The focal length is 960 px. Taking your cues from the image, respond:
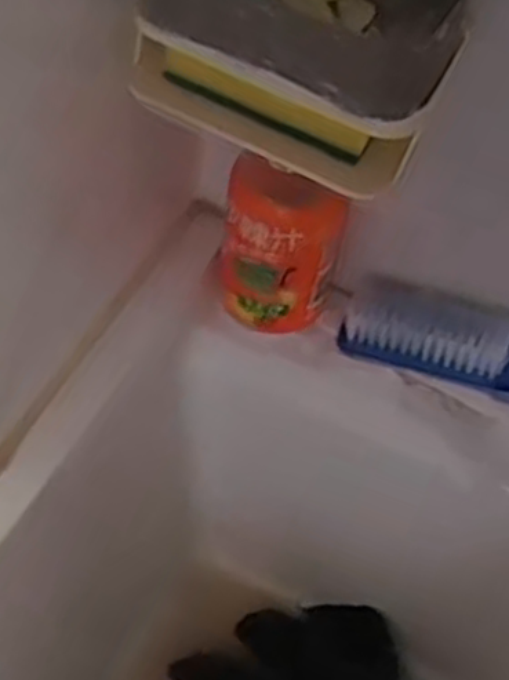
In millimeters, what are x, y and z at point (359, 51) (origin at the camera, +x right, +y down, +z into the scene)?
(39, -108, 363)

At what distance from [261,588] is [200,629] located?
0.051m

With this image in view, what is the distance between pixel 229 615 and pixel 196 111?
37.2cm

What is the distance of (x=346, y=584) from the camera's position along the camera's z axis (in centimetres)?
62.8

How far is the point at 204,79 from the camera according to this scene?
1.372 ft

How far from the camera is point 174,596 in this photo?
2.095ft

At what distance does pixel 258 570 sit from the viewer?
2.164 ft

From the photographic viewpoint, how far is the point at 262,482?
1.983 ft

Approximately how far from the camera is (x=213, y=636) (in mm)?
650

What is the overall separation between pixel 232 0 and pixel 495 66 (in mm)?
141

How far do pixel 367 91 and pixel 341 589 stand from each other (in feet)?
1.205

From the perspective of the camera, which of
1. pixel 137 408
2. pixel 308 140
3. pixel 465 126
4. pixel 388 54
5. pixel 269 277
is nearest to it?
pixel 388 54

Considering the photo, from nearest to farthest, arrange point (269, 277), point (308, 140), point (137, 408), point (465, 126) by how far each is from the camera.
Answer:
point (308, 140)
point (465, 126)
point (269, 277)
point (137, 408)

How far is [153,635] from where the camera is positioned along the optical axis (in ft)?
2.050

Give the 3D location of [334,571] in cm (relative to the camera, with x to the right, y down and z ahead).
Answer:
(4.9, 14.8, 62.7)

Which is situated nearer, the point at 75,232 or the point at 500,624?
the point at 500,624

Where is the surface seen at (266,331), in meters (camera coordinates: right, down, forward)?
(0.006, -0.005, 0.553)

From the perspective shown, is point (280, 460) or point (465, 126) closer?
point (465, 126)

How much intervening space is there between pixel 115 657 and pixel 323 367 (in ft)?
0.756

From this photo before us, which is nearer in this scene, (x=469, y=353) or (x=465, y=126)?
(x=465, y=126)

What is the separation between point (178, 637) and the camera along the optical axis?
2.088 feet

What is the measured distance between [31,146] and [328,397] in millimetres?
233

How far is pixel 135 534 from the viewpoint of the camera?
2.042ft
